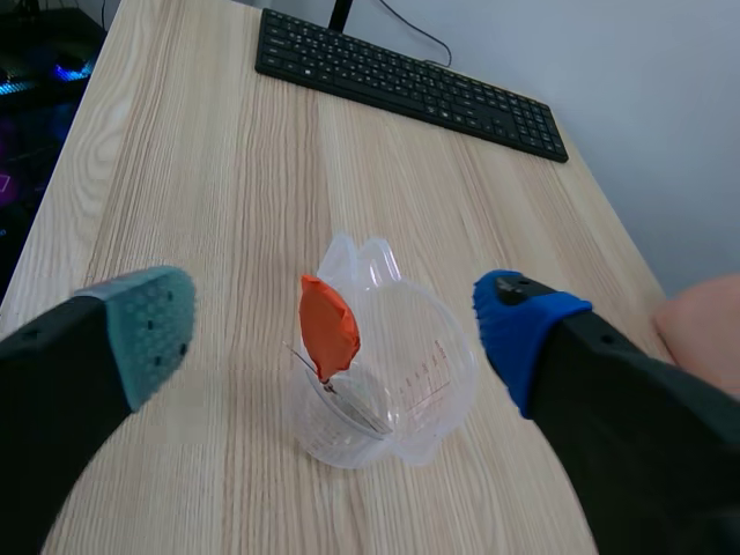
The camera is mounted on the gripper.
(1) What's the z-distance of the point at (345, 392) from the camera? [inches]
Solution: 11.5
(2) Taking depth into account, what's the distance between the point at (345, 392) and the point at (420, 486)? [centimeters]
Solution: 7.3
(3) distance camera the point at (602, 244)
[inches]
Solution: 20.6
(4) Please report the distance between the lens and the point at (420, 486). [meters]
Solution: 0.275
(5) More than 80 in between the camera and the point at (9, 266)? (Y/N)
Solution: N
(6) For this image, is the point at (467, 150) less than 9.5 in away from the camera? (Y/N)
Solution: N
